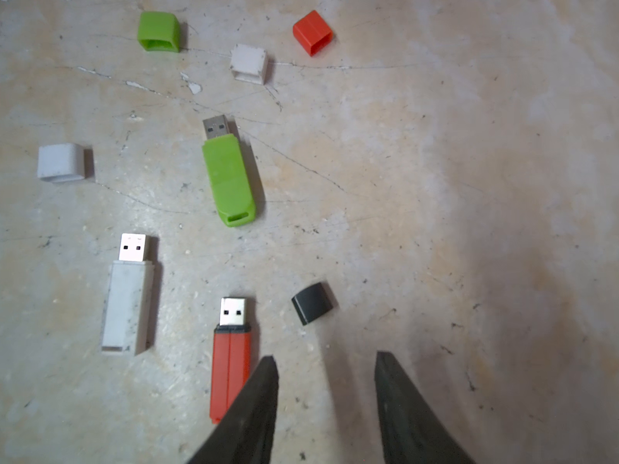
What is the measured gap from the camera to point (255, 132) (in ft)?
0.482

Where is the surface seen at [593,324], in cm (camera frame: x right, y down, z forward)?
(15.8, 4.8, 13.5)

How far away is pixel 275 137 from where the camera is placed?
0.482 feet

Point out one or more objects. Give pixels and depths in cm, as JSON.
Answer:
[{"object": "black cap", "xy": [312, 302], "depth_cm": 13.3}]

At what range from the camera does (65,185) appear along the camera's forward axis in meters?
0.143

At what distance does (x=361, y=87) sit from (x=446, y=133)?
56mm

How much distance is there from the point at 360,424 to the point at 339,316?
5.0cm

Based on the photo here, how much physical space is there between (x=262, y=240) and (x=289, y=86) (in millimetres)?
85

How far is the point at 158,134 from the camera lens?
14.7 centimetres

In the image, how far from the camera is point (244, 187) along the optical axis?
0.134 m

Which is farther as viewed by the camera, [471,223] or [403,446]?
[471,223]

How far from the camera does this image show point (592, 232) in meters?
0.141

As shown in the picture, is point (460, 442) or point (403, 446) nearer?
point (403, 446)

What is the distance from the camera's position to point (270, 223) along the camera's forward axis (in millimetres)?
141

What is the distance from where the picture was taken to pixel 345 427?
5.11 inches

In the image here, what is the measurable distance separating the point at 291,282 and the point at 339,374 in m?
0.050

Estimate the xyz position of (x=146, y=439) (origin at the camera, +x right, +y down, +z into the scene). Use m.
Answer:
(-0.077, 0.092, 0.130)

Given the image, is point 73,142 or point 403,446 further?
point 73,142
